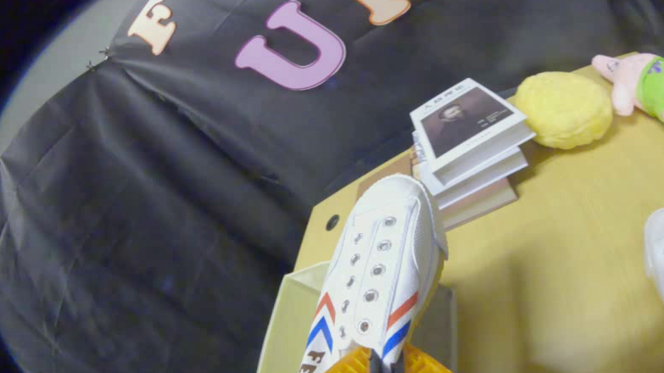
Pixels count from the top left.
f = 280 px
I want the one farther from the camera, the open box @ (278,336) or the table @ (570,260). the open box
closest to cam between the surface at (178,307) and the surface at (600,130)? the surface at (600,130)
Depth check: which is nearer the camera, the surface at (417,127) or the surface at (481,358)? the surface at (481,358)
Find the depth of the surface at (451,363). approximately 9.7 in
